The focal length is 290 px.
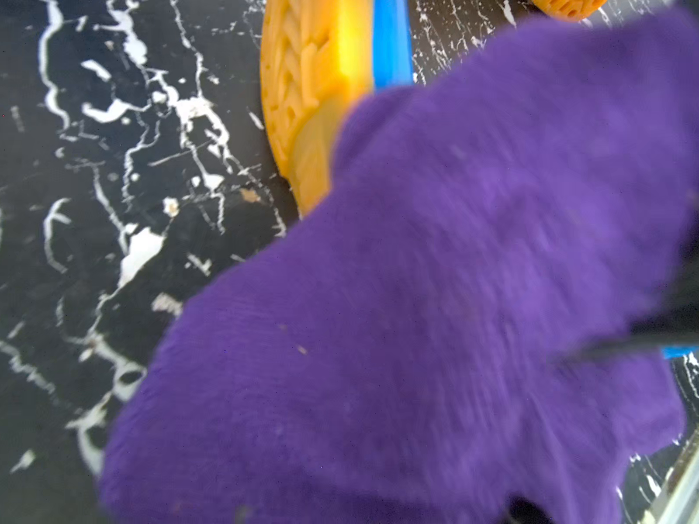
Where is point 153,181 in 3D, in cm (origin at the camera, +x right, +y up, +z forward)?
(-8.6, 3.3, 13.2)

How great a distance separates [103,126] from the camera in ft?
0.429

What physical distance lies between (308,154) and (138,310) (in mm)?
88

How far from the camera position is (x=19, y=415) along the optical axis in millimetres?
103

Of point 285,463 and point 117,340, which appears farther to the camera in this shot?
point 117,340

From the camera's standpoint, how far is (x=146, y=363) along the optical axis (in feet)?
0.383

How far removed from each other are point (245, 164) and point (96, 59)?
7.6 centimetres

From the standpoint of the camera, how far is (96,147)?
0.128 metres

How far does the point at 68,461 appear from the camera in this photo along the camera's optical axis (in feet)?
0.341

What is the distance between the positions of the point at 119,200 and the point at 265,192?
0.059 m

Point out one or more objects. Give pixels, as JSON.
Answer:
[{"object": "purple cloth", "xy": [428, 294]}]

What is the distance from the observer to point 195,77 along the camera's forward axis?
14.9 cm

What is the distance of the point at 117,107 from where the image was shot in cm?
13.5

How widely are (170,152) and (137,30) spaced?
2.50 inches

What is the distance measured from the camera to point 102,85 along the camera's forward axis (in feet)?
0.441

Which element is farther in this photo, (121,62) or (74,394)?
(121,62)

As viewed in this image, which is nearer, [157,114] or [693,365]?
[157,114]

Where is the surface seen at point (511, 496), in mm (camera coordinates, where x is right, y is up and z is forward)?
(33, -45, 60)
